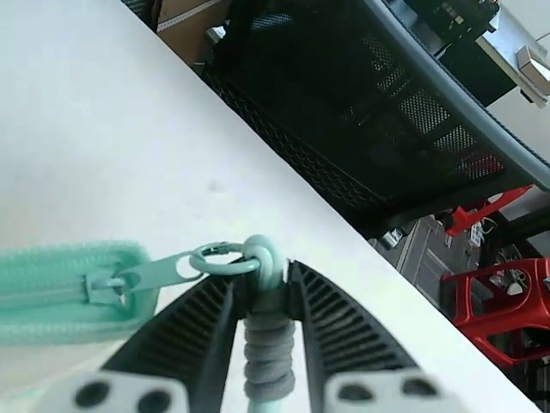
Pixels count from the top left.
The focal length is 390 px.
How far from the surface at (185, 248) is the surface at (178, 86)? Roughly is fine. Approximately 19 centimetres.
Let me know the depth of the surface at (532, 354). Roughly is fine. The surface at (532, 354) sits about 158 centimetres away.
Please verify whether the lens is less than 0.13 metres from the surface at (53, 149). No.
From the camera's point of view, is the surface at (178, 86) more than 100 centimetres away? No.
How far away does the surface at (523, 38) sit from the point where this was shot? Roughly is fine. 139 centimetres.
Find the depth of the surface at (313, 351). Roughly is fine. Close to 9 centimetres.
